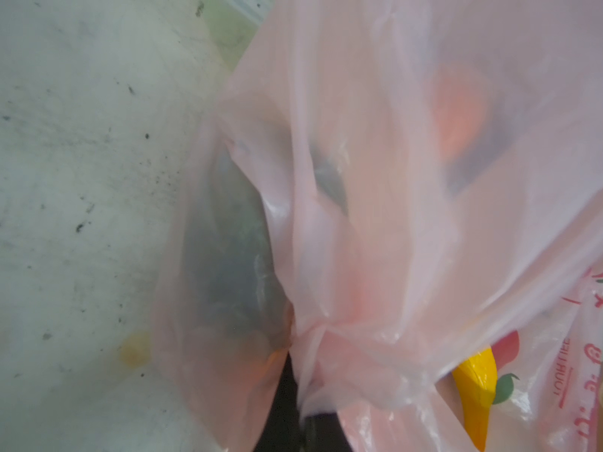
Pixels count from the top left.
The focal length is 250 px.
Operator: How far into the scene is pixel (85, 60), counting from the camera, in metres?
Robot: 0.100 metres.
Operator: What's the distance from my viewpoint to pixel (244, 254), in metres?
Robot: 0.122 metres.
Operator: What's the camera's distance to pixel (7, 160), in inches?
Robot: 3.5 inches.
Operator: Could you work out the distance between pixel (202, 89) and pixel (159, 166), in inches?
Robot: 1.6 inches.
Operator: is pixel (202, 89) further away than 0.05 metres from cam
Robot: Yes.
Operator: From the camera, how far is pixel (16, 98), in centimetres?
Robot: 9.0 centimetres.
